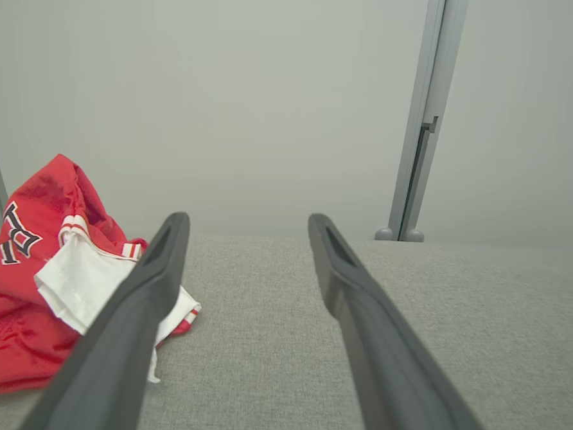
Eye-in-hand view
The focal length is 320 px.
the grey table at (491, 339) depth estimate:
292 millimeters
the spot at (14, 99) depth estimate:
643 millimeters
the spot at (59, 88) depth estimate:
635 millimeters
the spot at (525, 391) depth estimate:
247 millimeters
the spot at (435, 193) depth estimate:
733 millimeters
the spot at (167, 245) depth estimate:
87 millimeters
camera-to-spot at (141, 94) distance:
642 millimeters
